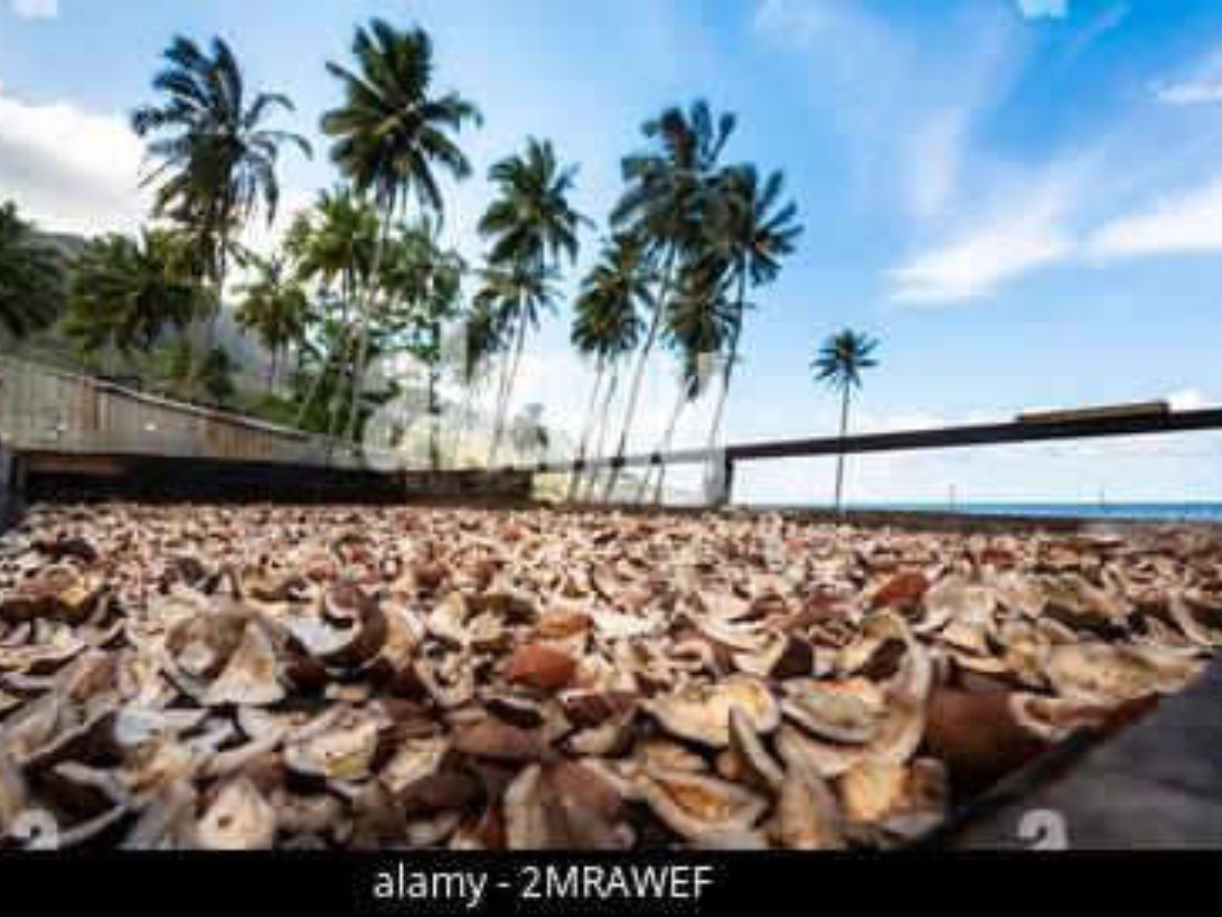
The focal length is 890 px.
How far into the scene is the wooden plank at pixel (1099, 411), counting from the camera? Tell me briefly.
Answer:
Roughly 10.4 ft from the viewpoint.
